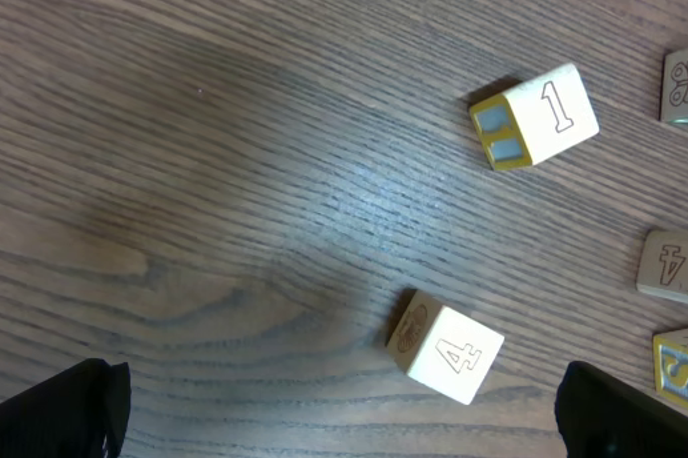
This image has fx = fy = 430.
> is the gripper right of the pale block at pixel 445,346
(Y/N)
N
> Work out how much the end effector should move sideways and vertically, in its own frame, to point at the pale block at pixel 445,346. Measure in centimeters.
right by 4.5 cm; down by 3.8 cm
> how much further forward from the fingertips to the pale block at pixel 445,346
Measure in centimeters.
5.7 cm
